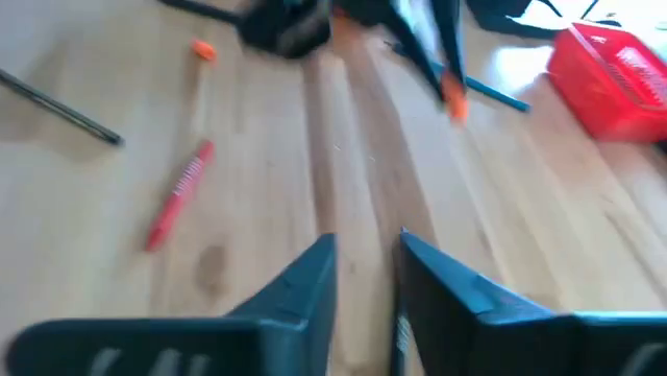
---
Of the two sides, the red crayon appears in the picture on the left.
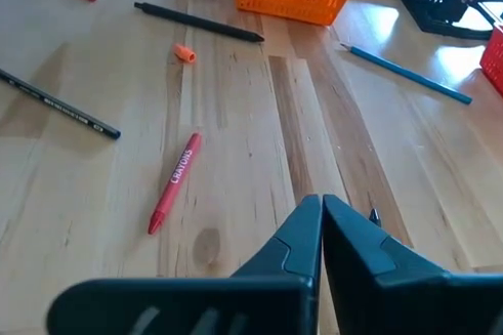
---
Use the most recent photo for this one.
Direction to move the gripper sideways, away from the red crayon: right.
